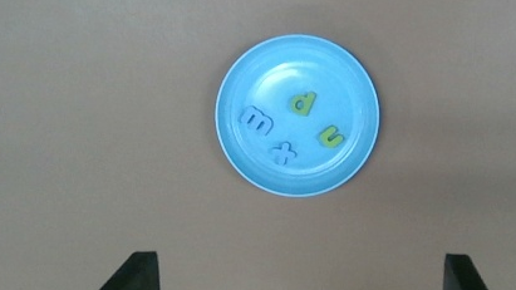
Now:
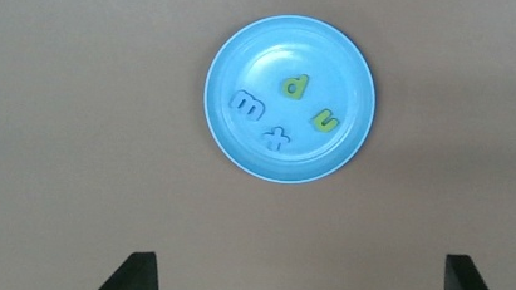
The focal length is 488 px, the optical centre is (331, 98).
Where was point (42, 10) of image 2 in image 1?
[63, 26]
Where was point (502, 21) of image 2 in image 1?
[502, 44]
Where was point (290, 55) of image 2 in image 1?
[299, 73]
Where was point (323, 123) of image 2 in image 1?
[329, 139]
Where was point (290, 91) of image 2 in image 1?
[298, 107]
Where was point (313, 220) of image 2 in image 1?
[317, 234]
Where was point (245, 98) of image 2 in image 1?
[254, 113]
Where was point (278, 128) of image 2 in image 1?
[285, 143]
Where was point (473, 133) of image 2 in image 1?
[474, 151]
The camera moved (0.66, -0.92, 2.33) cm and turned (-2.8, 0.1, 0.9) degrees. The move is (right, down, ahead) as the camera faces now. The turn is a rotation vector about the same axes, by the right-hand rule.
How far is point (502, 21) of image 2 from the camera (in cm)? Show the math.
Match in image 1: (502, 44)
Lens distortion: small
With the camera's turn undone = (502, 44) rotated by (2.8, -0.1, -0.9) degrees = (501, 17)
Shift in y = 17 - 21 = -4 px, too small to triangulate
Depth: about 59.3 cm
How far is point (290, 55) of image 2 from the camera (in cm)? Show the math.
Match in image 1: (299, 73)
Lens distortion: small
With the camera's turn undone = (299, 73) rotated by (2.8, -0.1, -0.9) degrees = (297, 50)
Shift in x = 297 - 290 = 7 px, too small to triangulate
Depth: about 58.4 cm
